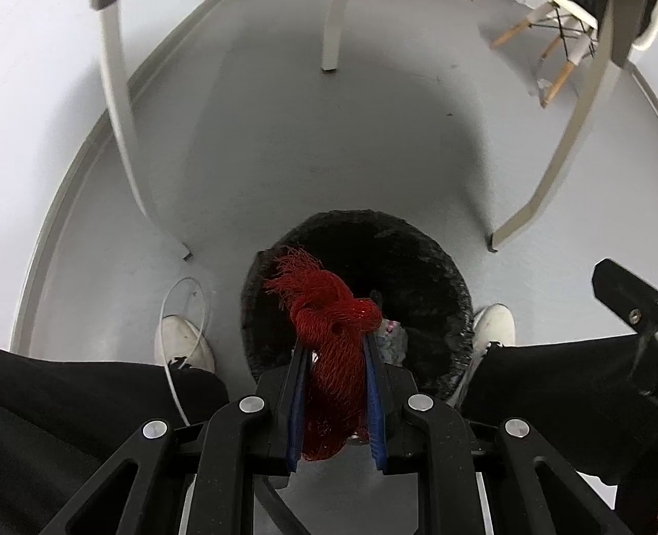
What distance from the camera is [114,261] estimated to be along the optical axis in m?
0.554

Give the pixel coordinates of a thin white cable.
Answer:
(203, 292)

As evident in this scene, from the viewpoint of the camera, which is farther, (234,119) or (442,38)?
(442,38)

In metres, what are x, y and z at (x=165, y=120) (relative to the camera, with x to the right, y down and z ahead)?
(-0.431, -0.387, 0.689)

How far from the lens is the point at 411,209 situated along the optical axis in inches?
24.98

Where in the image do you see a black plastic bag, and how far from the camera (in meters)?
(419, 261), 0.366 meters

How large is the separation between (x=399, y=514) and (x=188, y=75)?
1.198 metres

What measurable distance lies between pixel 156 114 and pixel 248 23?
52.7 centimetres

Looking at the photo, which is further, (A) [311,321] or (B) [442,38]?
(B) [442,38]

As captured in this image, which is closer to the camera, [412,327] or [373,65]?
[412,327]

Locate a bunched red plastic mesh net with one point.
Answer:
(332, 344)

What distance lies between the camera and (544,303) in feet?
1.913

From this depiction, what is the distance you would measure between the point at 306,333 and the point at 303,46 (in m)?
1.020

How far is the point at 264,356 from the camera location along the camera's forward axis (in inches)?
12.34

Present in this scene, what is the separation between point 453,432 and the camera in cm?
6.4

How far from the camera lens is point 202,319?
0.536 metres

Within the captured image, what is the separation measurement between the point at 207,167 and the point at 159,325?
0.360 metres

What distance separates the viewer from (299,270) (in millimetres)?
125

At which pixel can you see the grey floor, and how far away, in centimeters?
(337, 148), 67.7 centimeters

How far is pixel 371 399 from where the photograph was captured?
8.3cm

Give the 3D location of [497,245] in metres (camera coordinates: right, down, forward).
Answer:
(0.347, -0.046, 0.589)
